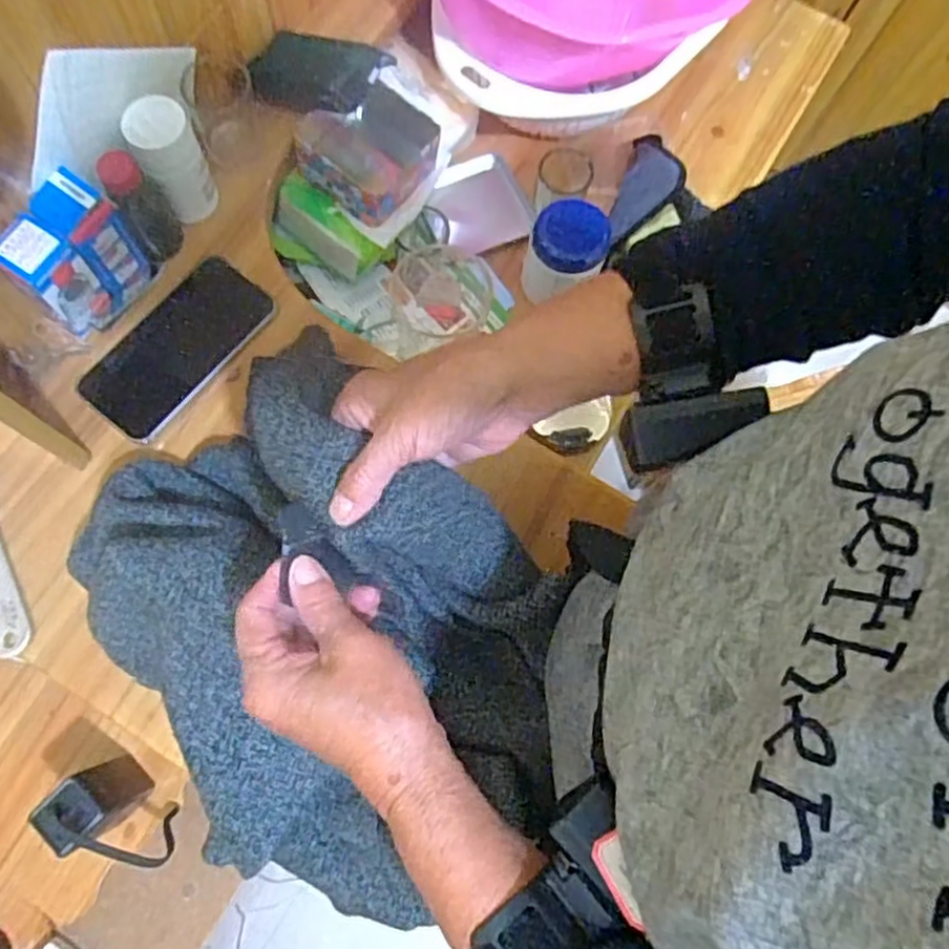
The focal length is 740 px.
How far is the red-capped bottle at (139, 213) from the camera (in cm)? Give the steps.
Opposite edges: (105, 152), (176, 254)
Actual span ~ 9.9 cm
Apparent span = sqrt((176 - 105)**2 + (254 - 152)**2) = 124 px
Distance from the camera = focal length * actual span / apparent span = 740 * 9.9 / 124 = 59.1 cm
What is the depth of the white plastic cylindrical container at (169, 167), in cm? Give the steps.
Opposite edges: (143, 96), (196, 223)
Actual span ~ 11.1 cm
Apparent span = sqrt((196 - 143)**2 + (223 - 96)**2) = 138 px
Distance from the camera = focal length * actual span / apparent span = 740 * 11.1 / 138 = 59.5 cm
